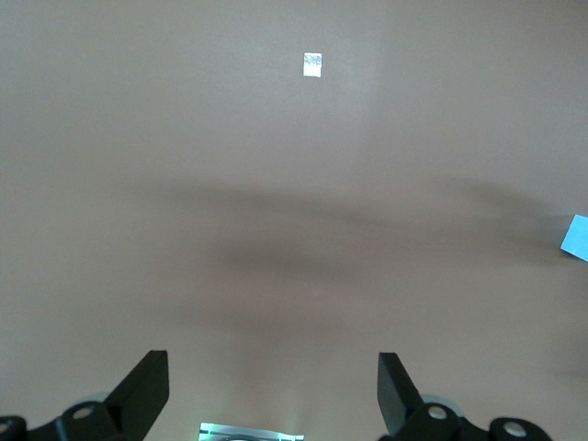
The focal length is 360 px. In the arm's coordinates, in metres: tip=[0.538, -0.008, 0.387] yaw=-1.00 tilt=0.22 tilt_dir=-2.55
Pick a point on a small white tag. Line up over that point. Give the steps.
Small white tag: at (313, 60)
Where the gripper would land: (287, 186)
Gap right in the image ≈ 0.042 m
Gap up in the image ≈ 0.178 m
Image right, in the arm's axes = (cos(yaw), sin(yaw)) = (cos(-1.00), sin(-1.00)) = (0.540, -0.841)
Image up, in the arm's axes = (-sin(yaw), cos(yaw)) = (0.841, 0.540)
Move = gap right × image right + gap up × image up = 0.042 × (0.540, -0.841) + 0.178 × (0.841, 0.540) = (0.172, 0.061) m
Target = tip + move = (0.538, -0.008) + (0.172, 0.061) = (0.710, 0.053) m
Distance to move = √(0.172² + 0.061²) = 0.182 m
Lined up already (within 0.02 m)? 0.182 ≥ 0.02, so no
